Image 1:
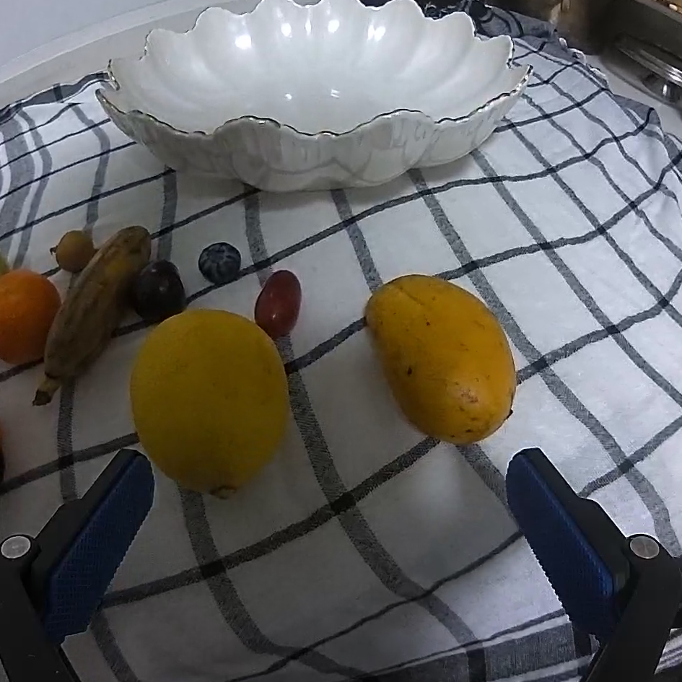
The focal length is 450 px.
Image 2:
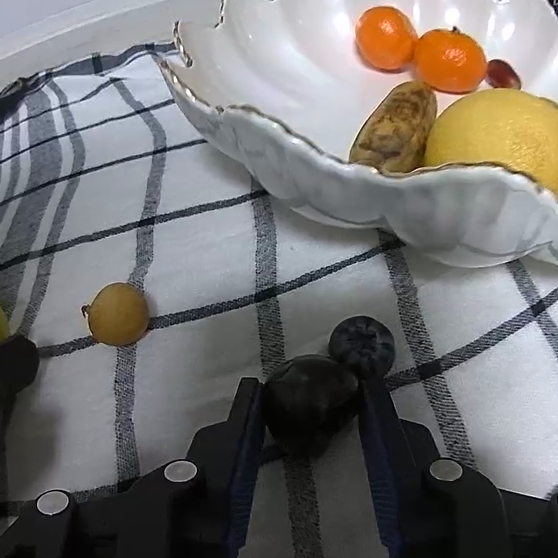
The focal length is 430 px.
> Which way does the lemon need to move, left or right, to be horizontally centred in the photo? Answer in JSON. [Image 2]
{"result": "left"}
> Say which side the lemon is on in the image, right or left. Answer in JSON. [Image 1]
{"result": "left"}
